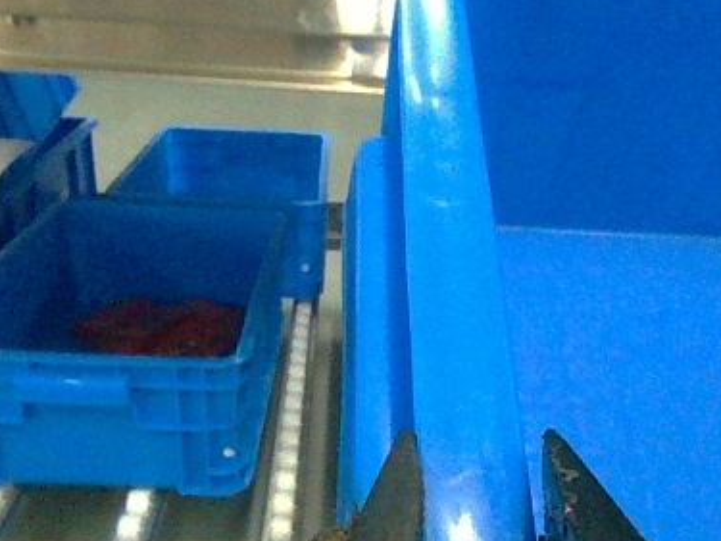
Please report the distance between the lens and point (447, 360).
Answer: 0.108 m
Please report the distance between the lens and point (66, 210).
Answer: 1.065 m
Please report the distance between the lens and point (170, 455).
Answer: 0.803 m
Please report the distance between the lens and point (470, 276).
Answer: 0.117 m
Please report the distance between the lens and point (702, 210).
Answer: 0.328 m
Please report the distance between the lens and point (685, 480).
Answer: 0.268 m
